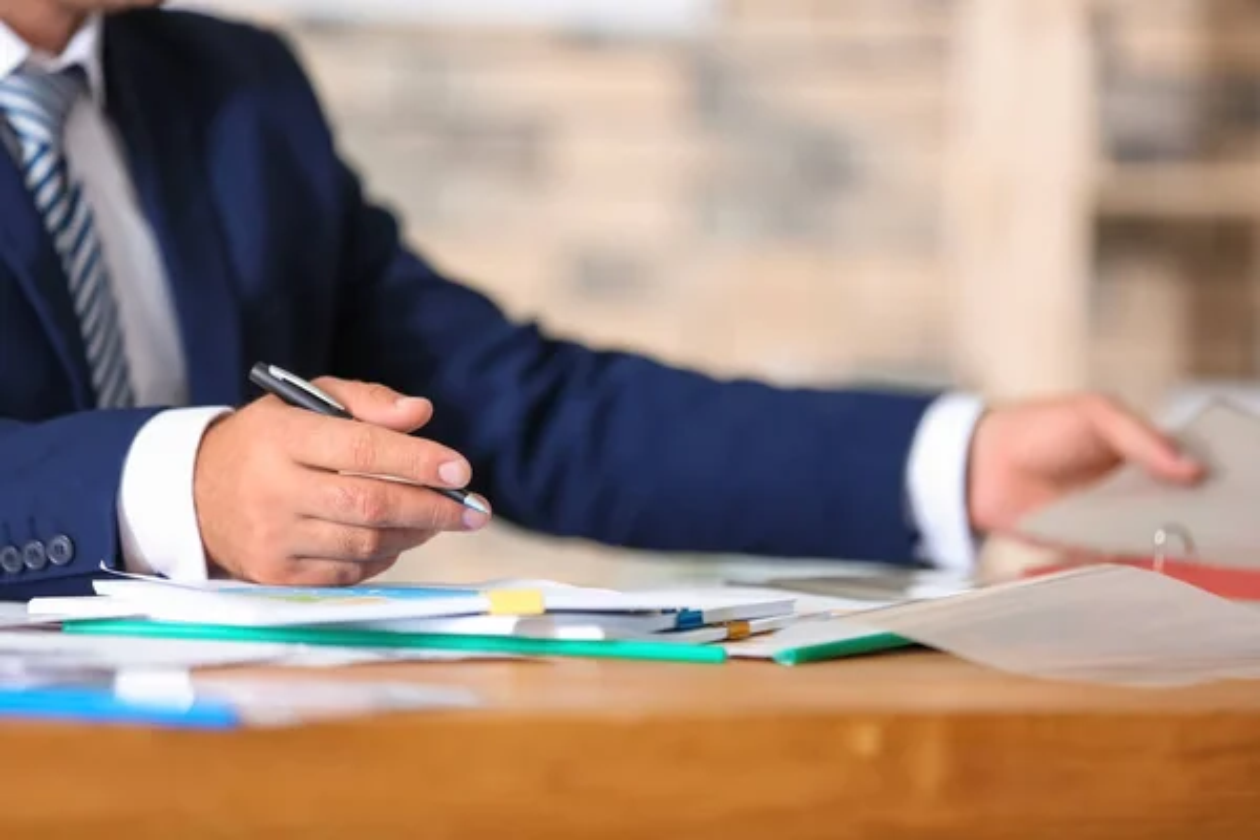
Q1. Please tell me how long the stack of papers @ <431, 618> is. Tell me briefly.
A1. Roughly 0.32m.

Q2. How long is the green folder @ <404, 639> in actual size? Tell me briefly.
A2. Best guess, 0.27m.

